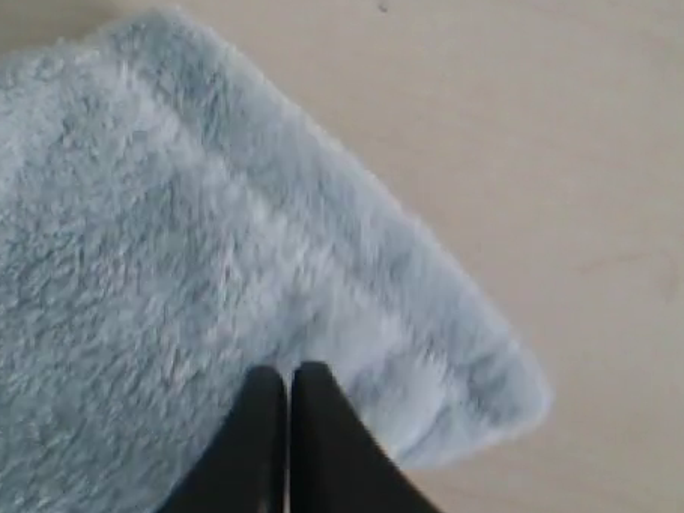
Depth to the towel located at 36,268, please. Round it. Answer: 16 cm, roughly.
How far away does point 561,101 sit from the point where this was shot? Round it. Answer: The camera is 19 cm from point 561,101.
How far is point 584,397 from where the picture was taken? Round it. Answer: It's 20 cm away.
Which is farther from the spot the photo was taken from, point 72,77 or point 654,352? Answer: That's point 654,352.
